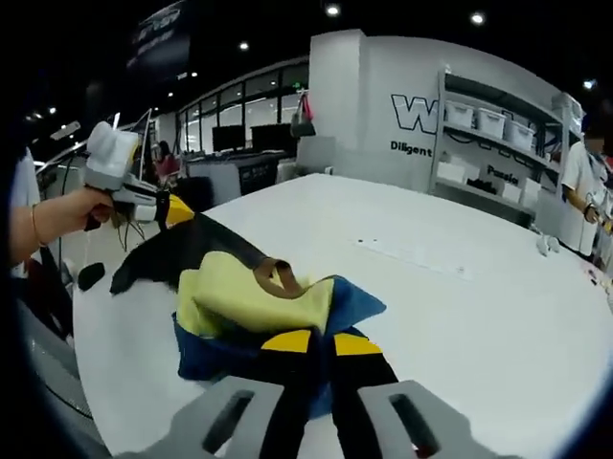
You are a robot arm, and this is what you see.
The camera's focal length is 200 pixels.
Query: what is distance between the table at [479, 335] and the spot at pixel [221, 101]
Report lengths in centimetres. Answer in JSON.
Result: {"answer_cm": 540}
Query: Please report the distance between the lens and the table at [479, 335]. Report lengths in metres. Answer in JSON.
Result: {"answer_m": 0.20}
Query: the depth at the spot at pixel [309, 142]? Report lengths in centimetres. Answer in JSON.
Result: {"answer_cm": 219}
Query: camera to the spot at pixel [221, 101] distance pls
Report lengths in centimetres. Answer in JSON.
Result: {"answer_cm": 356}
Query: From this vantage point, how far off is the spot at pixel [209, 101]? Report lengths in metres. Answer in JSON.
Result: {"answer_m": 3.71}
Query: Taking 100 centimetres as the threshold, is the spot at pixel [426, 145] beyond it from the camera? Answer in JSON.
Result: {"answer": true}
